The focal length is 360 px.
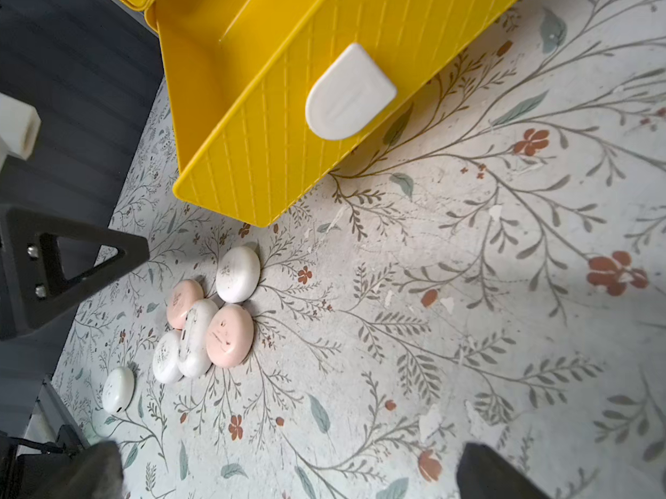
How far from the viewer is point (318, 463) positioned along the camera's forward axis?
22.2cm

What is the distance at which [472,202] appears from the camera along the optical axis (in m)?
0.219

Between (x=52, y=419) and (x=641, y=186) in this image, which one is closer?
(x=641, y=186)

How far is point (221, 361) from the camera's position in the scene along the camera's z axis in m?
0.284

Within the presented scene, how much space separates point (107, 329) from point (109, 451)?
506 mm

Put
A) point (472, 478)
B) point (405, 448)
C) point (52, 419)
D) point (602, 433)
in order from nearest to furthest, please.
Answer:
point (472, 478)
point (602, 433)
point (405, 448)
point (52, 419)

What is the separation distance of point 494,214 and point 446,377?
8.6 cm

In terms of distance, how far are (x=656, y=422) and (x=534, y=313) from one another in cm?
5.3

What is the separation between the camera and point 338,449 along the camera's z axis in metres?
0.218

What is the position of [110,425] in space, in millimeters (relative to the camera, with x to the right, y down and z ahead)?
(-269, 198, 400)

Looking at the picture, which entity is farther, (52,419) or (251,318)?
(52,419)

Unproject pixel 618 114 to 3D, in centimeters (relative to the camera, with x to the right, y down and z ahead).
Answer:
(13.4, -5.9, 18.9)

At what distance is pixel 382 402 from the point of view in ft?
0.692

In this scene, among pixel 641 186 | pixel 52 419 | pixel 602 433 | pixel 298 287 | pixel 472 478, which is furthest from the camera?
pixel 52 419

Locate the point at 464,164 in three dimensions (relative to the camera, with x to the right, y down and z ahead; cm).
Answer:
(7.7, -4.8, 23.0)

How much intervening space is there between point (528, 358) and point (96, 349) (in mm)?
559

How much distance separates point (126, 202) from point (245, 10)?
1.559ft

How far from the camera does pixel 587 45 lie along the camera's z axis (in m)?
0.209

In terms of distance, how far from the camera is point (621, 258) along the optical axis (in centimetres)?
17.0

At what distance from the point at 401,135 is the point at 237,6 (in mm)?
171

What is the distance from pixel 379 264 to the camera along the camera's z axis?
243 mm

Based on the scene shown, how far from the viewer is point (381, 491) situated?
7.67 inches

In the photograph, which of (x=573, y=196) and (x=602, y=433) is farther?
(x=573, y=196)
